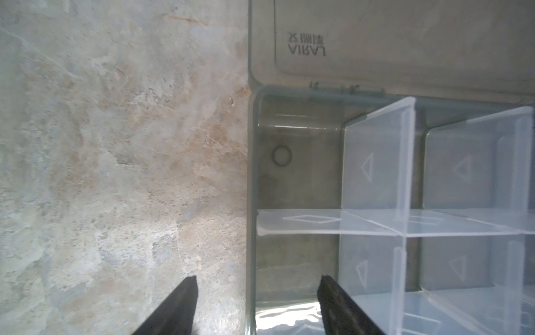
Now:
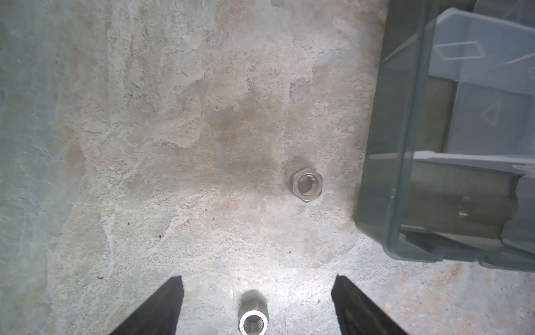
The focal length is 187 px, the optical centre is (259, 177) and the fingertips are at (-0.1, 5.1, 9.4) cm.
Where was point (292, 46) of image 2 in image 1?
[150, 203]
